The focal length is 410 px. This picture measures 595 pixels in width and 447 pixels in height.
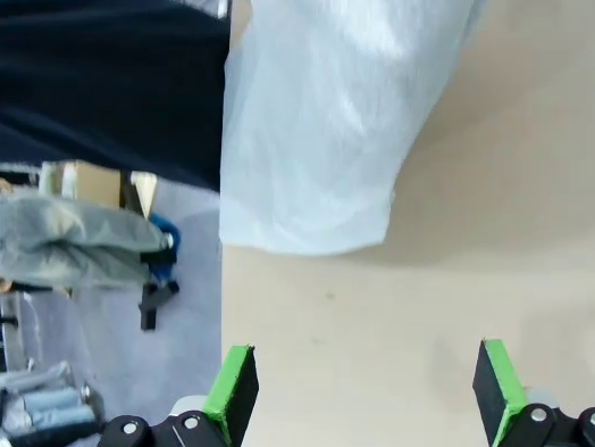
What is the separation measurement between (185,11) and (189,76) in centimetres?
11.5

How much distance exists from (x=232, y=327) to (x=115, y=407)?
2618mm

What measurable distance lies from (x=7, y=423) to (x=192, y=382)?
1.609m

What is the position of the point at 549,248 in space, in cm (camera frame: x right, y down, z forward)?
(22.6, 2.3, 32.1)

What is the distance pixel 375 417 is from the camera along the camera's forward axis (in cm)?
42.2

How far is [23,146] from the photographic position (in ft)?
1.428

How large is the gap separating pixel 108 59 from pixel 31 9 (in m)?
0.134

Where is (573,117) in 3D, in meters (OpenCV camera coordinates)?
(0.251, -0.095, 0.305)

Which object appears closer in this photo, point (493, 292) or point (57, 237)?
point (493, 292)

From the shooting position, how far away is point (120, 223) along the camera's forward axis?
1.933 m

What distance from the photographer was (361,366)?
43.8 centimetres

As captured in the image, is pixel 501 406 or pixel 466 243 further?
pixel 466 243

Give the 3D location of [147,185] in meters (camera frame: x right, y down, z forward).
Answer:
(-0.894, -0.222, 2.325)

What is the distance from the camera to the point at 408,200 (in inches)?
16.16

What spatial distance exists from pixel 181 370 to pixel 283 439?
174.0 centimetres

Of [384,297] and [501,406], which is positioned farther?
[384,297]

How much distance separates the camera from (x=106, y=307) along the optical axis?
260.4cm

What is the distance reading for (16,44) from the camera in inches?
15.05

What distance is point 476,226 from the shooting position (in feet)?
1.200

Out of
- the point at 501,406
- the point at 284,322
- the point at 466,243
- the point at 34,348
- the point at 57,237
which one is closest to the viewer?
the point at 501,406

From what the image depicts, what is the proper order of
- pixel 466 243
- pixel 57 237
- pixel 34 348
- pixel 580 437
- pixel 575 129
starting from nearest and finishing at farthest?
pixel 580 437
pixel 575 129
pixel 466 243
pixel 57 237
pixel 34 348

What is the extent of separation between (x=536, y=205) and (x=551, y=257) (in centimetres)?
4.9

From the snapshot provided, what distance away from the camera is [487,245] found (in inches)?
14.12
